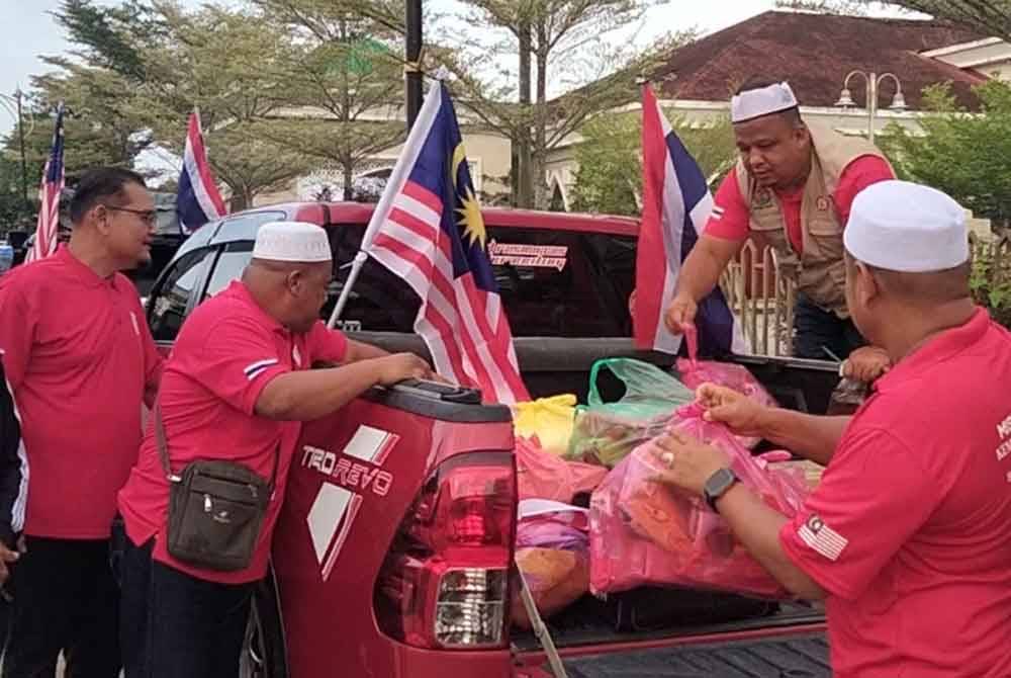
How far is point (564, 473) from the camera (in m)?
3.35
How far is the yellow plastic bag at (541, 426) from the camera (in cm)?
376.6
